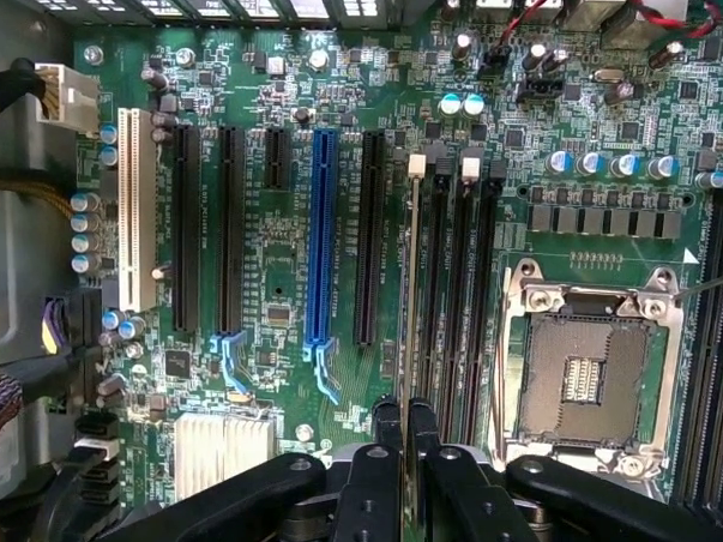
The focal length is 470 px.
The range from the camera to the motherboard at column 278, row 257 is 210 mm.
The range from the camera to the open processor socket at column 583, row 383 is 204 mm.
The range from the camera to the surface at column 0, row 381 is 149 mm.
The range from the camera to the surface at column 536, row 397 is 205 mm.
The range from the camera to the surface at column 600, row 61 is 190 mm.
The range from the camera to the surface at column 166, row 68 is 204 mm.
